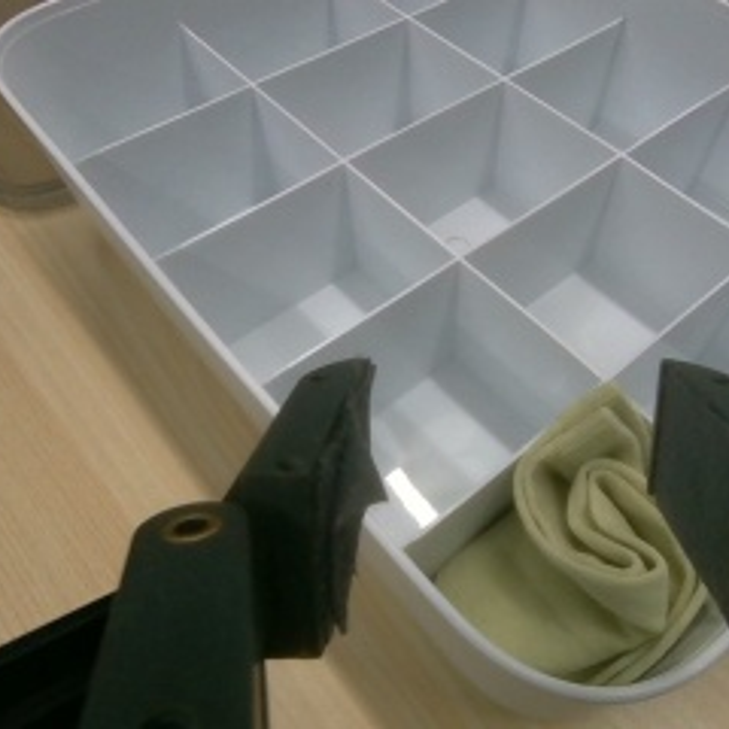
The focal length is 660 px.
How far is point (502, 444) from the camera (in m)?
0.233
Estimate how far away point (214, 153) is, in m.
0.266
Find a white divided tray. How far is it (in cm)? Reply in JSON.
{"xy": [411, 174], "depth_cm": 26.4}
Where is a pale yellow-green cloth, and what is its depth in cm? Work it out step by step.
Pixel: (572, 584)
Edge pixels: (515, 486), (693, 614)
Span in the image = √((693 - 515)² + (614 - 486)²) = 219 px
Real span ≈ 5.0 cm
Depth = focal length · real span / span in the image = 660 · 5.0 / 219 = 15.1 cm
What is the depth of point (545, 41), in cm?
32.9
